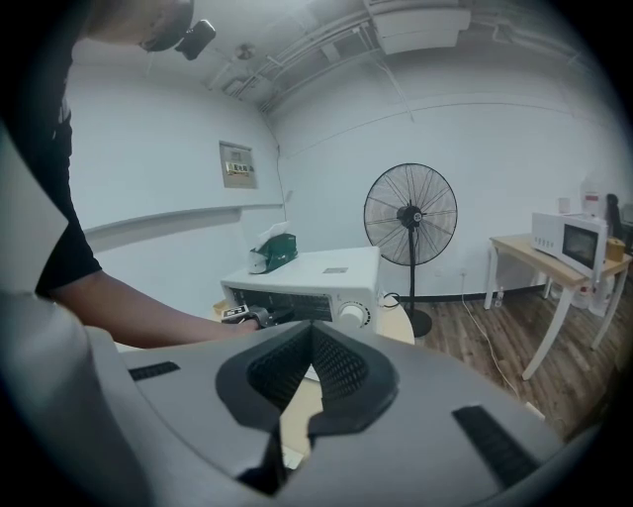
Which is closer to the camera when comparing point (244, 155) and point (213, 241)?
point (213, 241)

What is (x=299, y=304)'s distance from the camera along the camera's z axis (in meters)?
0.596

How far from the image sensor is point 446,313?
3.973 ft

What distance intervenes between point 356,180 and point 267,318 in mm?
1665

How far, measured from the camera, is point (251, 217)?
1665 mm

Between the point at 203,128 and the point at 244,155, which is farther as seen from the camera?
the point at 244,155

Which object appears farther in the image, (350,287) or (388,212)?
(388,212)

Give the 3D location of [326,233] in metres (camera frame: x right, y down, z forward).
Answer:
(0.168, -0.219, 1.886)

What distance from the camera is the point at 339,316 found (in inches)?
9.25

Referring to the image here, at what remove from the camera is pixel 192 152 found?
40.02 inches

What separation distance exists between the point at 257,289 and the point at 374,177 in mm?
1625

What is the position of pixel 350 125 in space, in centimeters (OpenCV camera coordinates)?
(42.5, -143.8, 140.0)

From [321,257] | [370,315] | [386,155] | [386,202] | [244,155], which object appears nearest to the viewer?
[370,315]

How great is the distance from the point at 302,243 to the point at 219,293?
4.027 ft

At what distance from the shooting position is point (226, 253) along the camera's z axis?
1463mm

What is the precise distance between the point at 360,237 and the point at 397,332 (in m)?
1.376

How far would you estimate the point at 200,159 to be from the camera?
109.3 centimetres

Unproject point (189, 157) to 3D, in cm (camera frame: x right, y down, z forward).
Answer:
(-113.5, -84.5, 100.1)

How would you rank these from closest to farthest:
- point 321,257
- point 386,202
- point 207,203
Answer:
point 321,257 < point 386,202 < point 207,203

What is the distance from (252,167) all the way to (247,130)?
543mm

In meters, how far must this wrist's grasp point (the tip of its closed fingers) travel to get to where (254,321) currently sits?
0.242

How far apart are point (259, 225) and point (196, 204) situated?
0.767 m

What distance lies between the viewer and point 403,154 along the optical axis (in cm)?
124.3

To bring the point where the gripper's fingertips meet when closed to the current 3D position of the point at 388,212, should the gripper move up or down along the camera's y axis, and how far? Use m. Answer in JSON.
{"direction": "up", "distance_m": 0.341}

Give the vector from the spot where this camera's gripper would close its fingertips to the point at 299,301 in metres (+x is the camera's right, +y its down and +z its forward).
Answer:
(-0.052, 0.155, 0.483)

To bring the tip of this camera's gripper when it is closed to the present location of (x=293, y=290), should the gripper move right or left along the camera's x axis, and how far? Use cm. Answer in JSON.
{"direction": "left", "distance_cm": 3.2}

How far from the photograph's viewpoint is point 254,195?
163.9 cm
